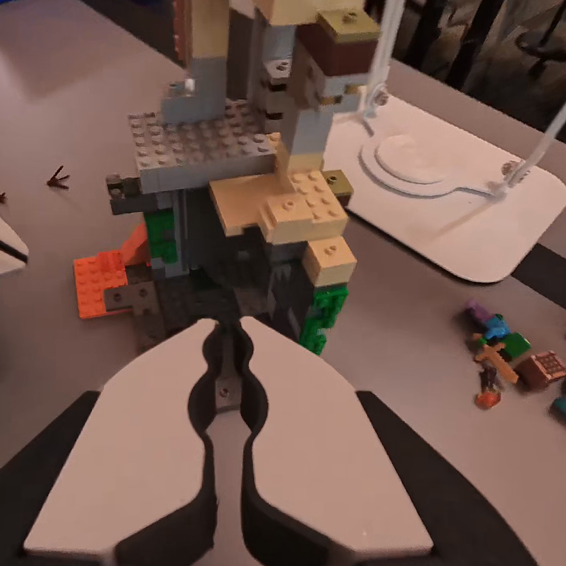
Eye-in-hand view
Please determine whether the surface at (458, 62) is closer to the camera than the surface at (361, 305). -> no
Between the surface at (104, 472) and the lego tower at (259, 132), what's closest to the camera? -> surface at (104, 472)
How far is the surface at (314, 124) from where the picture was taken? Use inches. Round it. Just the number. -> 7
quick q: the surface at (166, 542) under 4.8 in from the cam? -> yes
Hey, which is nearer the camera, the surface at (41, 419) or the surface at (440, 220)? -> surface at (41, 419)
Let me check the distance from the surface at (361, 305) to the lego tower at (259, 132). Use inches. Round it. Just the number. -> 5
